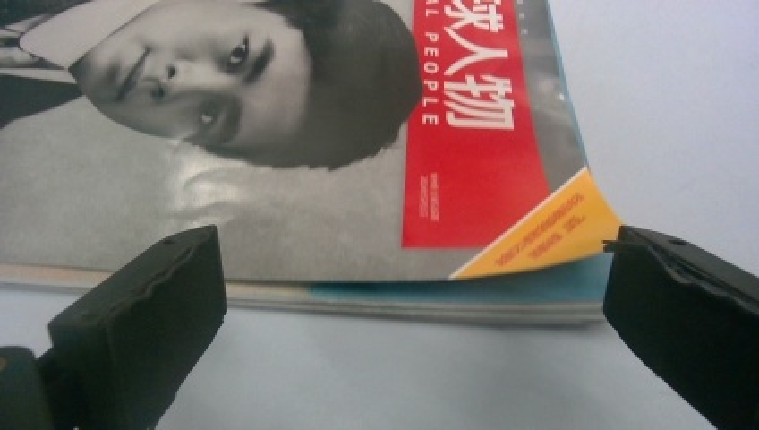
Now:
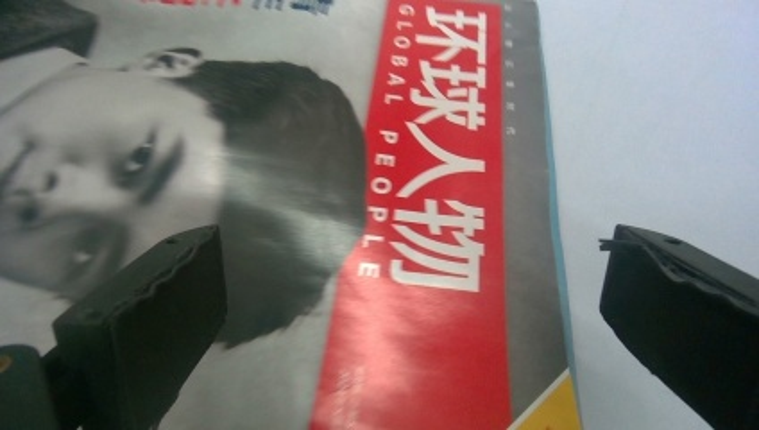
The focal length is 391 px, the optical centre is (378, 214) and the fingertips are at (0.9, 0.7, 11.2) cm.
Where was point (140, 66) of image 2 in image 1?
out of view
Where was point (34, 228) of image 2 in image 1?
[165, 102]
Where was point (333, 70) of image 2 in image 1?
out of view
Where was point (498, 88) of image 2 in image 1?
[511, 5]
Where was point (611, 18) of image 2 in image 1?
out of view
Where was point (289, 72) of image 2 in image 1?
out of view
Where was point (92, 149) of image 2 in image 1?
[200, 50]
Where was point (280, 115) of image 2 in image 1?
[346, 24]
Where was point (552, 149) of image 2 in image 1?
[556, 43]
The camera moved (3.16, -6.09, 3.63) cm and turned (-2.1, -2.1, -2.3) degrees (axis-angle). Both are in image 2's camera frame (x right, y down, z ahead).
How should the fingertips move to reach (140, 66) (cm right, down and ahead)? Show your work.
Same point in image 1: out of view, so can't triangulate
Depth ≈ 15.8 cm
Right of the camera = (x − centre x) × depth / focal length = (140 − 378) × 15.8 / 391 = -9.6 cm
Down from the camera = (y − centre y) × depth / focal length = (66 − 214) × 15.8 / 391 = -6.0 cm
From the fingertips = (right, down, depth) − fingertips = (-9.6, -6.0, 15.8) − (0.9, 0.7, 11.2) = (-10.5, -6.7, 4.6) cm
Between the fingers? no
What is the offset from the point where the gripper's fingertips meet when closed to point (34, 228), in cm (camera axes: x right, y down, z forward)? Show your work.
Same point in image 1: (165, 102)
Lens distortion: small
Corrected for the turn = (165, 102) rotated by (2.1, 2.1, 2.3) degrees = (186, 80)
Disparity in x = 186 − 34 = 152 px
Pixels from centre = 186 − 378 = -192 px
Depth = (focal length × move right − pixels from centre × move ahead) / disparity = (391 × 3.16 − (-192) × 3.63) / 152 = (1235.56 − (-696.96)) / 152 = 1932.52 / 152 = 12.7 cm
Right of the camera = (x − centre x) × depth / focal length = (34 − 378) × 12.7 / 391 = -11.2 cm
Down from the camera = (y − centre y) × depth / focal length = (228 − 214) × 12.7 / 391 = 0.5 cm
From the fingertips = (right, down, depth) − fingertips = (-11.2, 0.5, 12.7) − (0.9, 0.7, 11.2) = (-12.1, -0.2, 1.5) cm
Between the fingers? no
